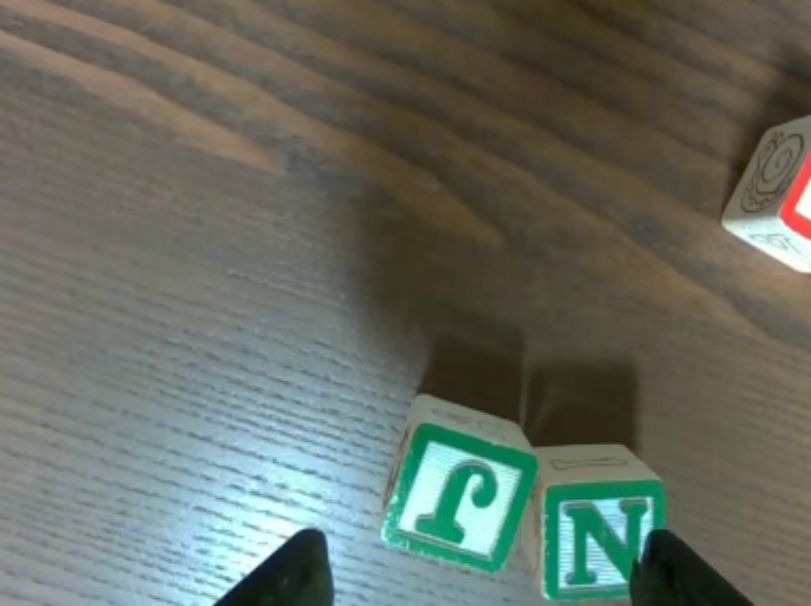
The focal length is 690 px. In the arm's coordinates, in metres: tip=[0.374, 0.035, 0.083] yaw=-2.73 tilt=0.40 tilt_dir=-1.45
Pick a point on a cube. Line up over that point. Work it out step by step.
Cube: at (460, 481)
Going straight down, the gripper lands at: (439, 456)
Offset right in the picture ≈ 0.005 m
Offset up in the picture ≈ -0.006 m
Picture right, in the arm's axes = (cos(yaw), sin(yaw)) = (cos(-2.73), sin(-2.73)) = (-0.916, -0.400)
Picture up, in the arm's axes = (-sin(yaw), cos(yaw)) = (0.400, -0.916)
Move = offset right * picture right + offset up * picture up = 0.005 * (-0.916, -0.400) + (-0.006) * (0.400, -0.916) = (-0.007, 0.003) m
New position = tip + move = (0.374, 0.035) + (-0.007, 0.003) = (0.367, 0.038) m
Distance to move = sqrt((-0.007)^2 + 0.003^2) = 0.008 m
Lined up before moving (within 0.02 m)? 0.008 < 0.02, so yes
